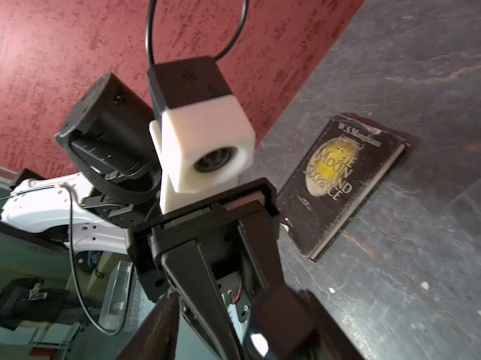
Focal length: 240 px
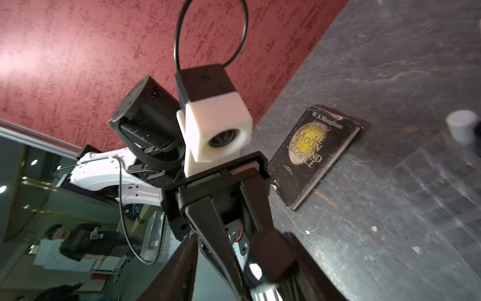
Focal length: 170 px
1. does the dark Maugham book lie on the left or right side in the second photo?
right
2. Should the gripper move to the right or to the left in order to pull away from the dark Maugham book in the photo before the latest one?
left
